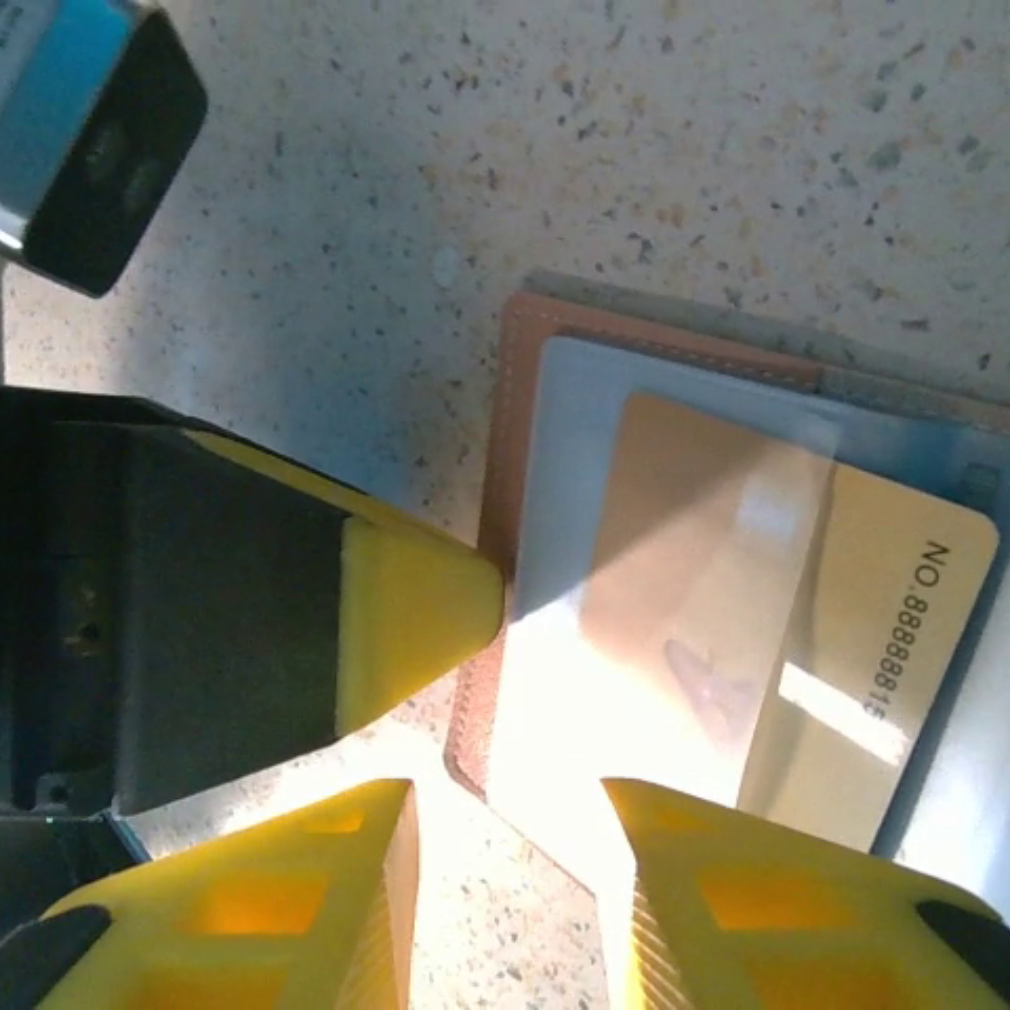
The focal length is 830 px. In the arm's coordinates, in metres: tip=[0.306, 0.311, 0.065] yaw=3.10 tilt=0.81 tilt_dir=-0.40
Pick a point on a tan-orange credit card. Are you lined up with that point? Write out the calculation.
Tan-orange credit card: pixel (870, 632)
Going straight down, the gripper lands at: (718, 694)
Error right in the image ≈ 0.022 m
Error up in the image ≈ 0.016 m
Image right, in the arm's axes = (cos(yaw), sin(yaw)) = (cos(3.10), sin(3.10)) = (-0.999, 0.042)
Image up, in the arm's axes = (-sin(yaw), cos(yaw)) = (-0.042, -0.999)
Move = error right × image right + error up × image up = 0.022 × (-0.999, 0.042) + 0.016 × (-0.042, -0.999) = (-0.023, -0.015) m
Target = tip + move = (0.306, 0.311) + (-0.023, -0.015) = (0.283, 0.296) m
Length of the move = √((-0.023)² + (-0.015)²) = 0.027 m
Lined up (within 0.02 m)? 0.027 ≥ 0.02, so no
